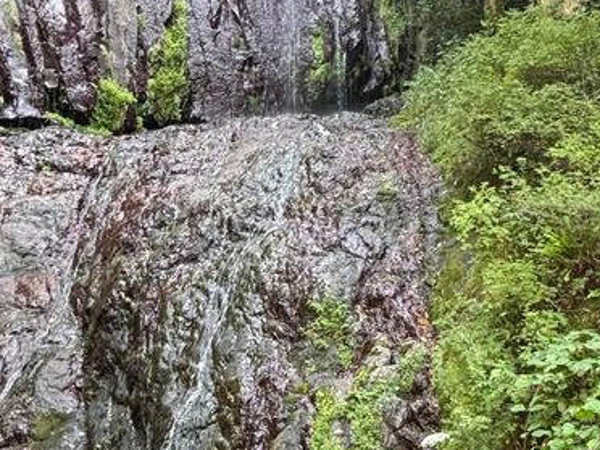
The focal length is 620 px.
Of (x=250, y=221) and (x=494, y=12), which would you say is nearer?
(x=250, y=221)

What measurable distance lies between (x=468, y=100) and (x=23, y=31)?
9916 mm

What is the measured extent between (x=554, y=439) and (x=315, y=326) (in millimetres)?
3384

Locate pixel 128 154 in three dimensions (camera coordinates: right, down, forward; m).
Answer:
(-2.93, -1.28, 11.28)

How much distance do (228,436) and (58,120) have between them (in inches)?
355

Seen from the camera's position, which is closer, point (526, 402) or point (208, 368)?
point (526, 402)

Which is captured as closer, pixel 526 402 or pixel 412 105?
pixel 526 402

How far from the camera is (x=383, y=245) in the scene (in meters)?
6.97

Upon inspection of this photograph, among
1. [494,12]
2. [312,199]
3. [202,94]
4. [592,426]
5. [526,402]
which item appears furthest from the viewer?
[202,94]

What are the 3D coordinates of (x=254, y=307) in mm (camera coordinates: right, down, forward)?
(-448, 847, 6812)

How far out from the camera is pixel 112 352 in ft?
25.4

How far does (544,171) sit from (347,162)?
393cm

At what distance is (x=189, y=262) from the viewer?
7.94 metres

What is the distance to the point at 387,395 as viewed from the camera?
535 centimetres

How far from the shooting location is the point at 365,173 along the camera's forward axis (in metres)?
8.27

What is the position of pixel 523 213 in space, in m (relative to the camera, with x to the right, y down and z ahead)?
(1.81, -0.09, 4.84)

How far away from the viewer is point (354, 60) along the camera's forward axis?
14847 millimetres

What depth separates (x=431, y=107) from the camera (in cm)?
933

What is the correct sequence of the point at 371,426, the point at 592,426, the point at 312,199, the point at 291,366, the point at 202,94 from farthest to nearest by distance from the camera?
the point at 202,94
the point at 312,199
the point at 291,366
the point at 371,426
the point at 592,426

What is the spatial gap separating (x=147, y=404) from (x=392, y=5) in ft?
35.8

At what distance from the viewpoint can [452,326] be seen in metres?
5.29

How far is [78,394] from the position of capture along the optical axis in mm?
7772

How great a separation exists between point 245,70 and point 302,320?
9.16 meters
